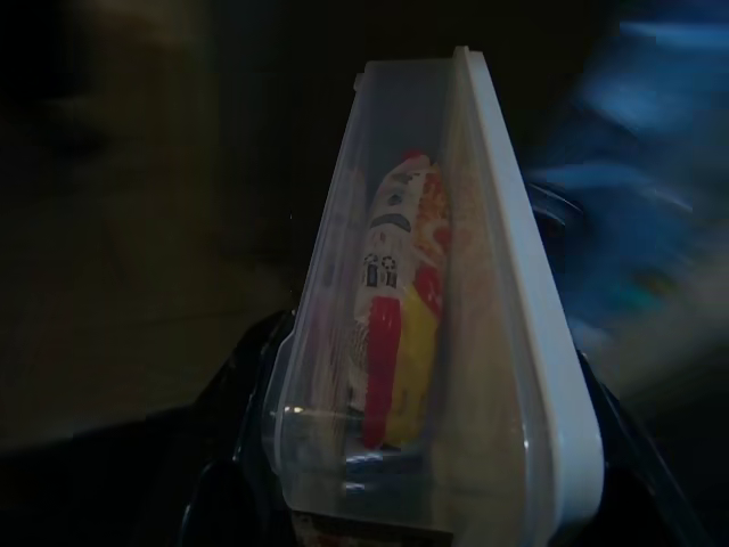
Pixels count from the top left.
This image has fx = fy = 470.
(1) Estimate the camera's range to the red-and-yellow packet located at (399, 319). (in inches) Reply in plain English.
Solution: Looking through the camera, the red-and-yellow packet located at (399, 319) is about 3.7 inches away.
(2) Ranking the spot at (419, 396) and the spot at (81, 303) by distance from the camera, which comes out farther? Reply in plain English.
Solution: As for the spot at (419, 396) and the spot at (81, 303), the farther away is the spot at (81, 303).
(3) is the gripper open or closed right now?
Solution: it looks open, with its dark fingers spread to either side of the plastic container.
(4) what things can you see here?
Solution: a clear plastic container with a white edge, a red, yellow and white packet, dark gripper parts and a blurry blue area in the background.
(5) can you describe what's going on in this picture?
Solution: a long, see-through plastic container with a white rim sits in the middle of a dark scene, between what look like black gripper fingers. there's a packet with red, yellow and white on it inside. the background is dim and blurry, with a blue patch on the right.
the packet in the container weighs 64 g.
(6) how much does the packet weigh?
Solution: 64 g
